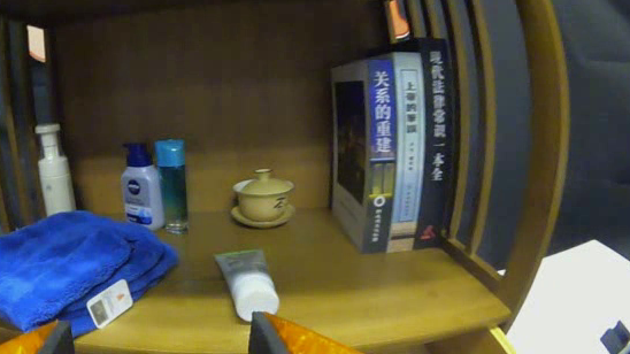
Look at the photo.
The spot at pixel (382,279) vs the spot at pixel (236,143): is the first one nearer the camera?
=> yes
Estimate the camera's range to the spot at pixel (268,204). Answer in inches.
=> Roughly 20 inches.
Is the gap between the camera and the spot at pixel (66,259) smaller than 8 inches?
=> no
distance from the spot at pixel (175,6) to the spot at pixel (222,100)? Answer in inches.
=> Best guess: 7 inches.
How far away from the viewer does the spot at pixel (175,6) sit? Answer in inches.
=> Looks like 20 inches.
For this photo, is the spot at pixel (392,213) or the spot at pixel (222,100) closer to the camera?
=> The spot at pixel (392,213) is nearer.
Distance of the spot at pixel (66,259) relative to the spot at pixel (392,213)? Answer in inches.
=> ~14 inches
